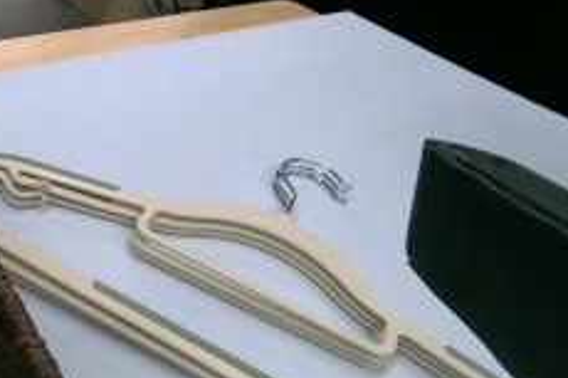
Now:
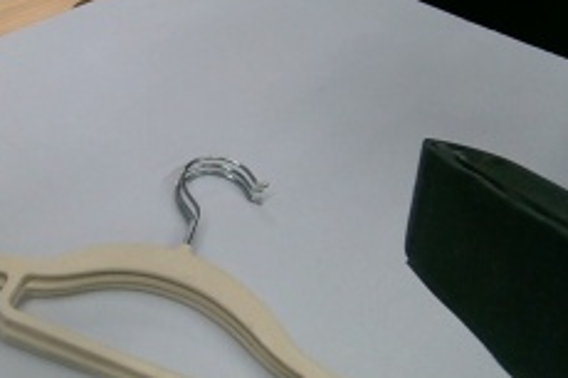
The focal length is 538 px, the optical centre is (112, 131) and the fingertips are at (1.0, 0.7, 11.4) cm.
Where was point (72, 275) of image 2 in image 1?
[195, 219]
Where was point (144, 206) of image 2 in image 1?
[247, 187]
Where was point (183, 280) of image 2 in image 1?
[285, 237]
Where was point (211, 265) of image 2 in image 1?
[307, 232]
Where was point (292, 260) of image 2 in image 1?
[372, 244]
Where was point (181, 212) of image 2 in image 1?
[278, 197]
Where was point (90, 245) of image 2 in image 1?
[207, 202]
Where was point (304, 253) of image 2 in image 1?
[383, 241]
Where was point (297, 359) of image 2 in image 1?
[377, 304]
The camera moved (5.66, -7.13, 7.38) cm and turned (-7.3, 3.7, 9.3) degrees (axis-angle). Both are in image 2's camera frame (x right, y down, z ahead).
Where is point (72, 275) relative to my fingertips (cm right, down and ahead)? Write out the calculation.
Match in image 1: (195, 219)
Lens distortion: small
Corrected for the turn = (195, 219) rotated by (7.3, -3.7, -9.3) degrees = (166, 138)
Disparity in y = 138 - 275 = -137 px
Pixels from centre = 138 - 131 = 7 px
Depth = (focal length * move down - pixels from centre * move ahead) / disparity = (538 * (-7.13) - 7 * 7.38) / (-137) = (-3835.94 - 51.66) / (-137) = -3887.6 / (-137) = 28.4 cm
Right of the camera = (x - centre x) * depth / focal length = (72 - 112) * 28.4 / 538 = -2.1 cm
Down from the camera = (y - centre y) * depth / focal length = (275 - 131) * 28.4 / 538 = 7.6 cm
From the fingertips = (right, down, depth) - fingertips = (-2.1, 7.6, 28.4) - (1.0, 0.7, 11.4) = (-3.1, 6.9, 17.0) cm
Between the fingers? no
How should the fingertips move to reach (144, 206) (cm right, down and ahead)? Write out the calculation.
Match in image 1: (247, 187)
Lens distortion: small
Corrected for the turn = (247, 187) rotated by (7.3, -3.7, -9.3) degrees = (212, 99)
Disparity in y = 99 - 206 = -107 px
Pixels from centre = 99 - 131 = -32 px
Depth = (focal length * move down - pixels from centre * move ahead) / disparity = (538 * (-7.13) - (-32) * 7.38) / (-107) = (-3835.94 - (-236.16)) / (-107) = -3599.78 / (-107) = 33.6 cm
Right of the camera = (x - centre x) * depth / focal length = (144 - 112) * 33.6 / 538 = 2.0 cm
Down from the camera = (y - centre y) * depth / focal length = (206 - 131) * 33.6 / 538 = 4.7 cm
From the fingertips = (right, down, depth) - fingertips = (2.0, 4.7, 33.6) - (1.0, 0.7, 11.4) = (1.0, 4.0, 22.2) cm
Between the fingers? no
